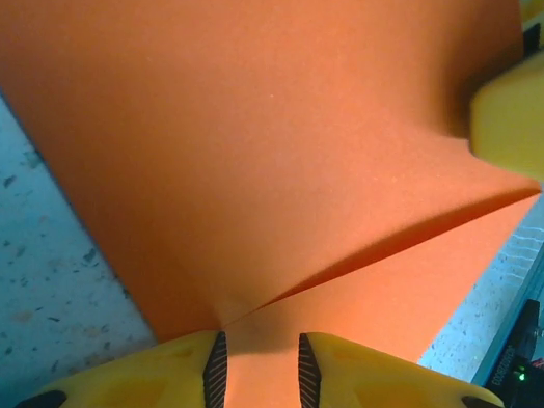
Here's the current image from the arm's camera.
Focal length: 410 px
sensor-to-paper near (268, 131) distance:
7.7 cm
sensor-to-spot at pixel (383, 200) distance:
9.4 cm
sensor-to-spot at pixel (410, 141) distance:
8.9 cm
